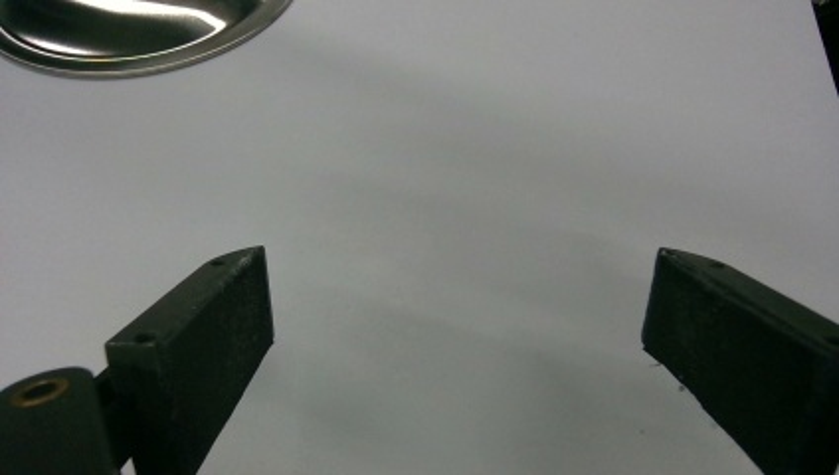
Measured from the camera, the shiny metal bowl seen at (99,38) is 17.6 cm away.
